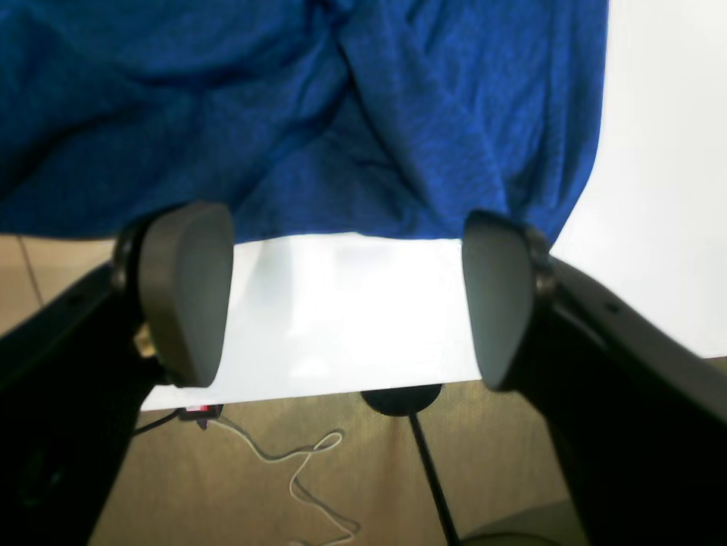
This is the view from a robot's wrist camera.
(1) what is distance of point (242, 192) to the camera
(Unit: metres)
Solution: Depth: 0.187 metres.
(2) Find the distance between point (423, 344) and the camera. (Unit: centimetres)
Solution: I'd estimate 22.3 centimetres.
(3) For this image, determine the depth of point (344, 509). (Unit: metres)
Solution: 1.182 metres or so.
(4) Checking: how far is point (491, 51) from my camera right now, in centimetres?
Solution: Close to 19.1 centimetres.
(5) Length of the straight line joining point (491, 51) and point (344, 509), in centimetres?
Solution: Just about 126.4 centimetres.
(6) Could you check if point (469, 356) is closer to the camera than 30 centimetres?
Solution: yes
